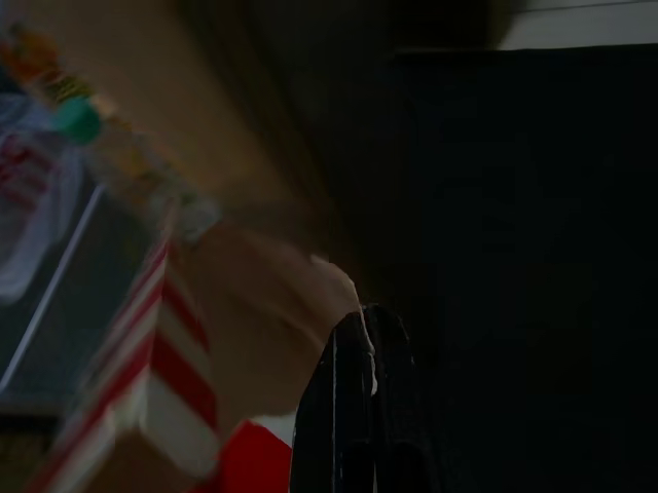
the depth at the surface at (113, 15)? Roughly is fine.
Maybe 0.10 meters.
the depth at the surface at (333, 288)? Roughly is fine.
Maybe 0.14 meters.
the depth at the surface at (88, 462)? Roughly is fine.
Maybe 0.09 meters.
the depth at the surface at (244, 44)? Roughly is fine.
Maybe 0.10 meters.
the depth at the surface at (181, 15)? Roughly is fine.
Maybe 0.09 meters.
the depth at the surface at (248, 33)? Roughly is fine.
Maybe 0.10 meters.
